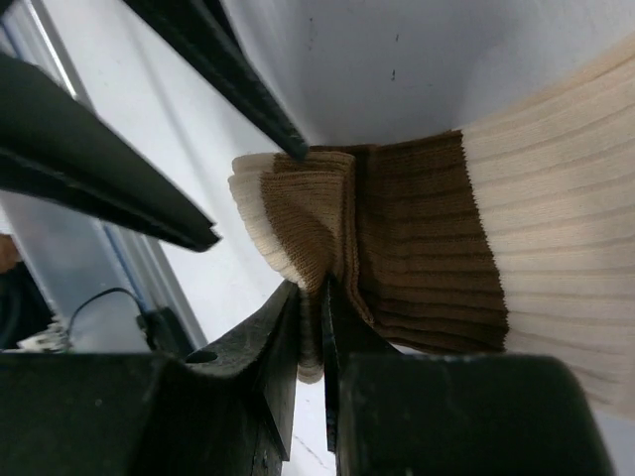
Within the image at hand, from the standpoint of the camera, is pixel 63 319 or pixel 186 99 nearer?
pixel 186 99

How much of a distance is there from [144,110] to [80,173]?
168mm

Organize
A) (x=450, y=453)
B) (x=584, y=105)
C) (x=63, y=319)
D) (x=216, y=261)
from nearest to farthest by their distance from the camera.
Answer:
(x=450, y=453)
(x=584, y=105)
(x=216, y=261)
(x=63, y=319)

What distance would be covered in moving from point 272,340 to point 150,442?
0.176 ft

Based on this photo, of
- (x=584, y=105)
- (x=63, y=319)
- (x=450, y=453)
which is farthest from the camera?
(x=63, y=319)

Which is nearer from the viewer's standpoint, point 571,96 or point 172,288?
point 571,96

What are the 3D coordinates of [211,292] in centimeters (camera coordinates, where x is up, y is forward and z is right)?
(-3.6, 25.1, -7.3)

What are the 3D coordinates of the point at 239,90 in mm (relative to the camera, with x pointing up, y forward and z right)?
(30, 79, -18)

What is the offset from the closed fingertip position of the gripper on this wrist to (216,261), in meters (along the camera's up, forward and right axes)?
(0.004, 0.082, -0.059)

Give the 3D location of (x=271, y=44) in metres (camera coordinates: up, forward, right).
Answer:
(0.071, 0.144, -0.020)

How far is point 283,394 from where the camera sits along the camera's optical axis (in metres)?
0.111

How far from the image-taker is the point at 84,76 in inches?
10.23

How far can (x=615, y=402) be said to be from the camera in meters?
0.106

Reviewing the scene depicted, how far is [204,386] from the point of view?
45mm

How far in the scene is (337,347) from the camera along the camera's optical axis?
81 mm

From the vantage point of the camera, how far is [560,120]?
92 millimetres

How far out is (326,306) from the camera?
11.0 cm

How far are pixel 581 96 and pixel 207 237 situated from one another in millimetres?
97

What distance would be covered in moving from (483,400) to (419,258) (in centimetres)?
9.5

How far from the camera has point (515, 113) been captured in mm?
99

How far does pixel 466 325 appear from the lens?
0.123m

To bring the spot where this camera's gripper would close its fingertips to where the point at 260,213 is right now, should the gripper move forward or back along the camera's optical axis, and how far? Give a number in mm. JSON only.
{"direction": "back", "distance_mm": 22}

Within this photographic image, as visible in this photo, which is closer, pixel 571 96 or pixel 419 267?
pixel 571 96

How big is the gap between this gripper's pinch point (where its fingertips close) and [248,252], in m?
0.067

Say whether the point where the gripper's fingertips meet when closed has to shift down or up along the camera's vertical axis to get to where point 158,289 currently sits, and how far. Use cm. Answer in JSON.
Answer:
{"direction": "down", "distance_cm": 2.3}

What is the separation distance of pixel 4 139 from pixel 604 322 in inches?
5.39
